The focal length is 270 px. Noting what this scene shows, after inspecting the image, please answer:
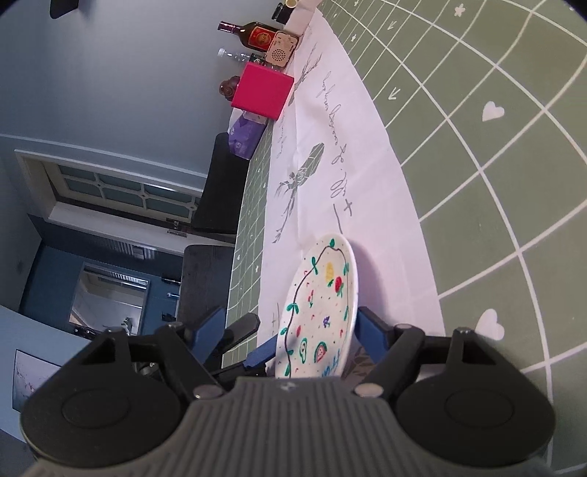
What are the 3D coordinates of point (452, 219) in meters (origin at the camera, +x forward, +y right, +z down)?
(0.122, 0.084, -0.014)

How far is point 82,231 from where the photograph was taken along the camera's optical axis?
68.33 inches

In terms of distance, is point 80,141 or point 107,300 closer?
point 80,141

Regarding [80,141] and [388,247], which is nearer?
[388,247]

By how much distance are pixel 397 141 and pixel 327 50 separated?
0.326 meters

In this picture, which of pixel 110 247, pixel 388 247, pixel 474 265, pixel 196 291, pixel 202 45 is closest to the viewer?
pixel 474 265

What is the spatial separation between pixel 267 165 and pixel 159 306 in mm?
2092

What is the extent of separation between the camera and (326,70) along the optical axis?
35.2 centimetres

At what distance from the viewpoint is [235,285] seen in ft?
1.898

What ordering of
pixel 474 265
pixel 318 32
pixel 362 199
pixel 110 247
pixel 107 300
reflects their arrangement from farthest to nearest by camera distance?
pixel 107 300, pixel 110 247, pixel 318 32, pixel 362 199, pixel 474 265

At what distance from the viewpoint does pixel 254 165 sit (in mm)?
735

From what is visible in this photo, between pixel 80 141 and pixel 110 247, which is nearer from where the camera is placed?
pixel 80 141

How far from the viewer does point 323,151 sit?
301mm

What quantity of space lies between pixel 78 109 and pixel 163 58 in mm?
526

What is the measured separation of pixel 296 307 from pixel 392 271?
0.118 m

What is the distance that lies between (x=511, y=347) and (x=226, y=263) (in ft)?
2.139

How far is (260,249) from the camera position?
45.9 cm

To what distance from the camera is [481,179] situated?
108mm

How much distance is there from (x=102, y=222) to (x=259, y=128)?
1.739 meters

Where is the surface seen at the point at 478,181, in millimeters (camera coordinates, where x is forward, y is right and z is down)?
(109, 94, -32)

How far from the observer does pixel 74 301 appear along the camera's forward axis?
1.921m

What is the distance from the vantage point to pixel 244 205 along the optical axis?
2.325 feet

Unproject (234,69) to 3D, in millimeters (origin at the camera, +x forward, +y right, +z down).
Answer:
(812, -191, -630)
